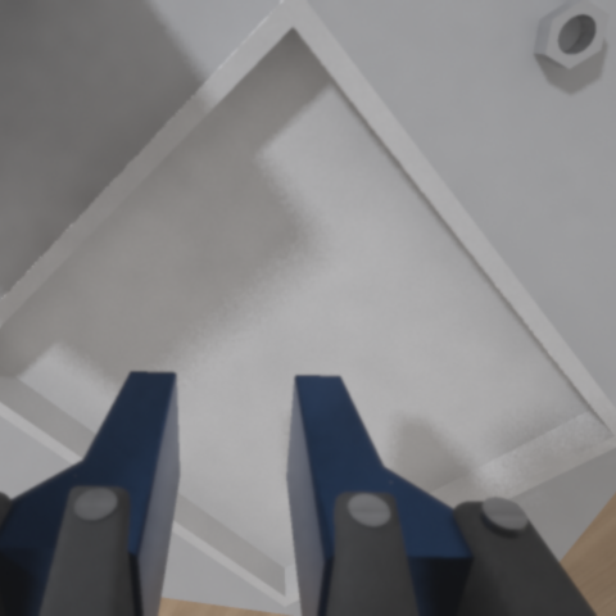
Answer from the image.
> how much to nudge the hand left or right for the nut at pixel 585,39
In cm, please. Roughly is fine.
Approximately 6 centimetres to the right.
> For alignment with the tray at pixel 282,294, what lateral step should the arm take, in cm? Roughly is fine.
1 centimetre to the right to line up with the tray at pixel 282,294.
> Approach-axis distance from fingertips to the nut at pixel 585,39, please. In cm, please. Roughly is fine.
Something like 3 centimetres.
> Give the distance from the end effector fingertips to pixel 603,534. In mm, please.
Close to 149 millimetres.
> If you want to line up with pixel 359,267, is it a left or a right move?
I'd say right.
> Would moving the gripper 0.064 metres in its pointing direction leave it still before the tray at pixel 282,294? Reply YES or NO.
NO
